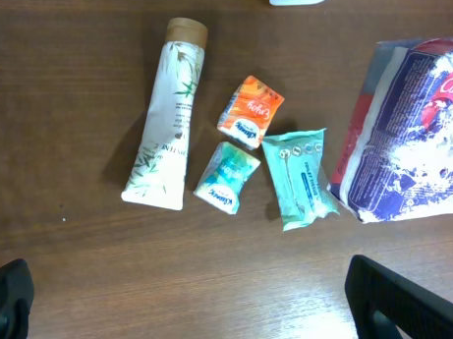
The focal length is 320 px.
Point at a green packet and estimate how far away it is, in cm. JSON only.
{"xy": [294, 148], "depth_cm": 38.6}
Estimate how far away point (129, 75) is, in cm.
38.2
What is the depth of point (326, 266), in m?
0.425
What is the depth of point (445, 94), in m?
0.206
